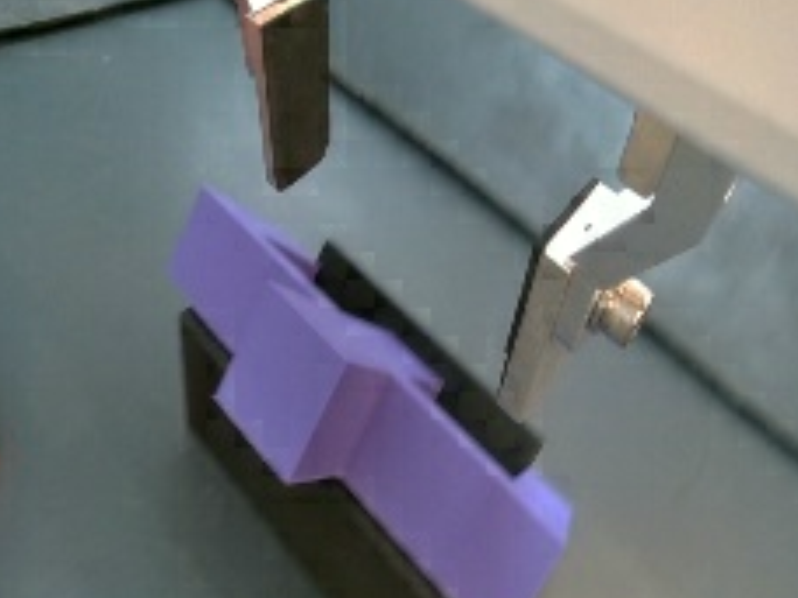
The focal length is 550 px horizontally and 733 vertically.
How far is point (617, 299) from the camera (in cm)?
12.8
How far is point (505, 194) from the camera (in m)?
0.366
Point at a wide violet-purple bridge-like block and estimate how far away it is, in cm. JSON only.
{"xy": [316, 389], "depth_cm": 14.5}
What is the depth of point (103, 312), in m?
0.261
